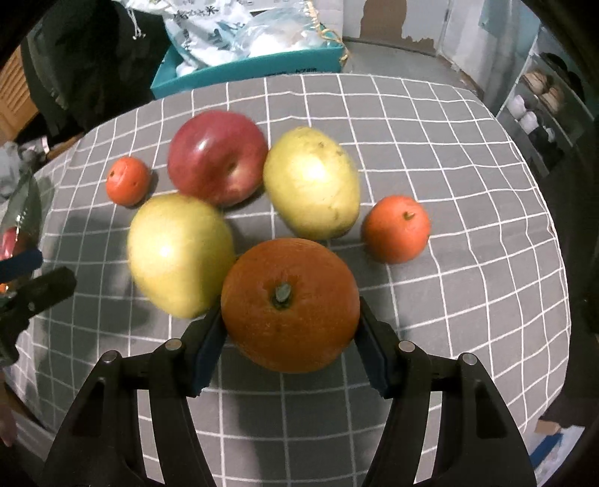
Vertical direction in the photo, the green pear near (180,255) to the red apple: up.
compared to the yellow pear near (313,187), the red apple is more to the left in this shot.
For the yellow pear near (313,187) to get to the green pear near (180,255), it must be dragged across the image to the left.
